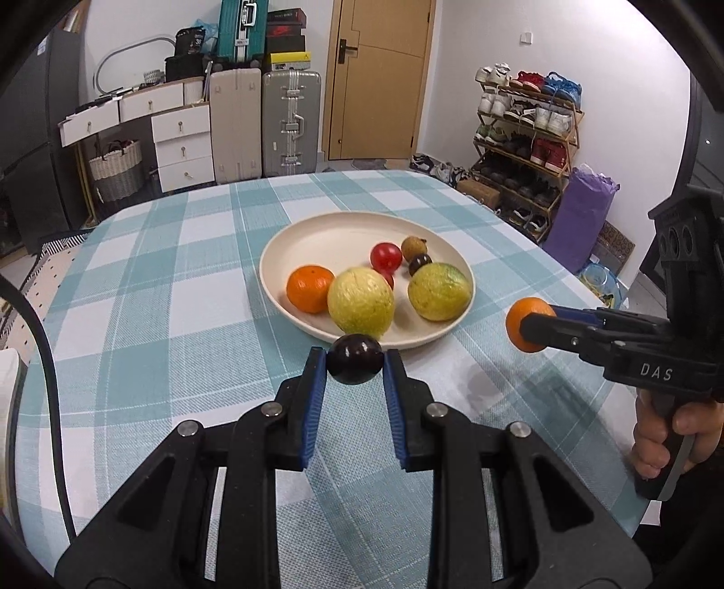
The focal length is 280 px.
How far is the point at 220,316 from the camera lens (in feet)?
0.824

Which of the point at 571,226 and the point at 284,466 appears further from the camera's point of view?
the point at 571,226

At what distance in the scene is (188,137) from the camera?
1585 mm

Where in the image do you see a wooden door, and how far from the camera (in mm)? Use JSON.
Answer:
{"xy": [380, 76], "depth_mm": 2576}

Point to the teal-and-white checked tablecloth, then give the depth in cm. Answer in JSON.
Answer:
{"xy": [180, 281], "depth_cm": 28.2}

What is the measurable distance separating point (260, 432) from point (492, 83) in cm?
248.6

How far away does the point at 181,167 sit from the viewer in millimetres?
1629

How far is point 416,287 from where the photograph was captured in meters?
0.249

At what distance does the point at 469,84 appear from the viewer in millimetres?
2227

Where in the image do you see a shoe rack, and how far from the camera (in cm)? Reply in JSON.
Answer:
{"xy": [525, 135], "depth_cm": 159.5}

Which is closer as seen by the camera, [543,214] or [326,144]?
[543,214]

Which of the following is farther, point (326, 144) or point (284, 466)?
point (326, 144)

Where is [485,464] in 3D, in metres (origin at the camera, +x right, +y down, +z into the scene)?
(0.038, 0.053, 0.062)

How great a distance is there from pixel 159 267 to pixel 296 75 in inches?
81.74

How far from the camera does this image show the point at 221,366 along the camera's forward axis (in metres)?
0.208

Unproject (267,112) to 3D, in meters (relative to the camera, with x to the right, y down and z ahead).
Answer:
(-0.670, -1.322, 1.781)

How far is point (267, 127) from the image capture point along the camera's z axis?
1.859 meters

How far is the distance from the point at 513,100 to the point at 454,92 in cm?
117.7

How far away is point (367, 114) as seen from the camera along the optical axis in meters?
2.869

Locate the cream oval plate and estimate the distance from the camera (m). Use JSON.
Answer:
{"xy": [326, 236], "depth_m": 0.360}

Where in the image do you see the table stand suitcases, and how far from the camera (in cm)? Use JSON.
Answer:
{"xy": [289, 122], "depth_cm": 188.6}

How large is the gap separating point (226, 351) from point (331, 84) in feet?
10.544
